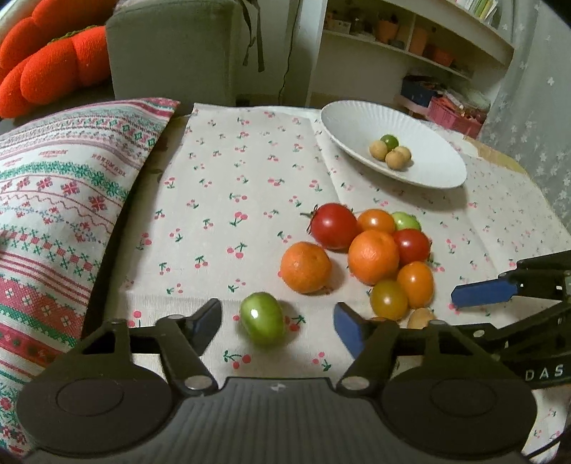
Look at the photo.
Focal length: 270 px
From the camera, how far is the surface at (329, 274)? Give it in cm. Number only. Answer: 18.6
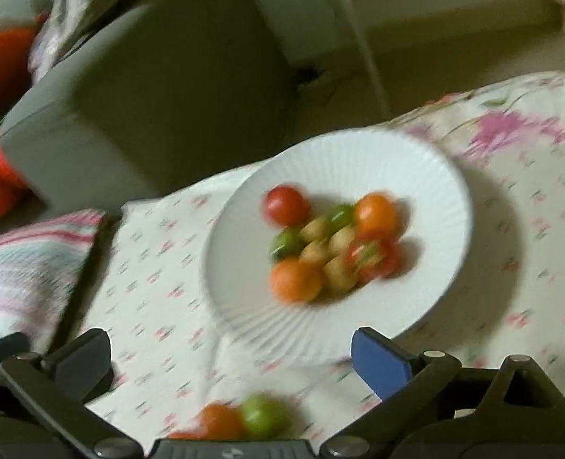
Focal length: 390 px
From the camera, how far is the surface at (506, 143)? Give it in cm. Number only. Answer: 32.6
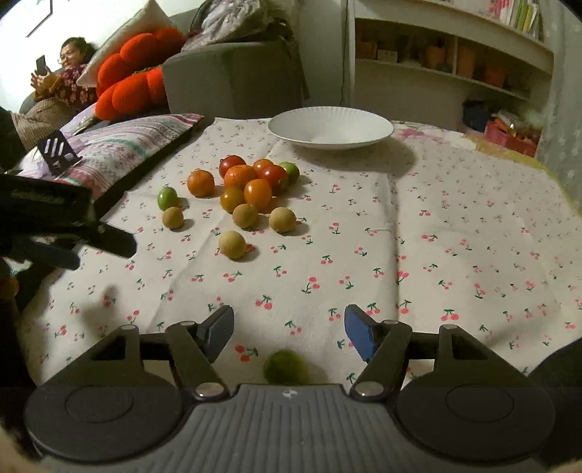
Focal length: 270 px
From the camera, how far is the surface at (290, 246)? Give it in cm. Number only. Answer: 26.3
